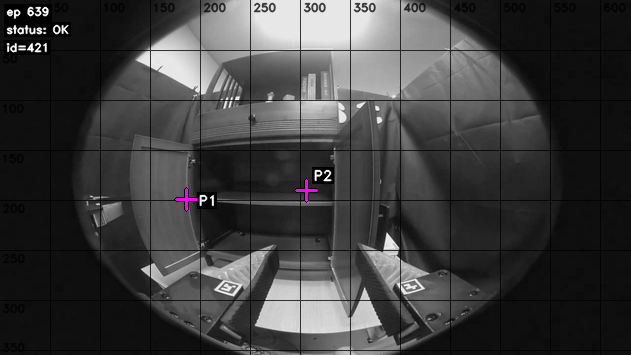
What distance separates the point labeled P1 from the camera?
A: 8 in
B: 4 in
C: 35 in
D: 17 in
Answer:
D
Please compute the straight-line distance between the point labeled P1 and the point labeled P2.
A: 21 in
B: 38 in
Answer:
A
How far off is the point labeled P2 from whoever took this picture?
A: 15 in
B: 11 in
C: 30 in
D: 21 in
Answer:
C
